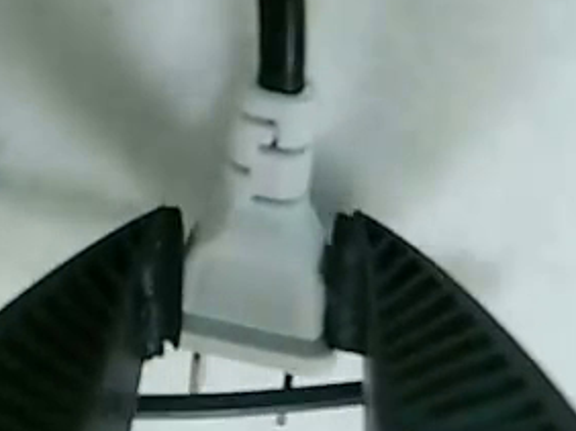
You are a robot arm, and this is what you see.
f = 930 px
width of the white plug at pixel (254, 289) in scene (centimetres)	1.6
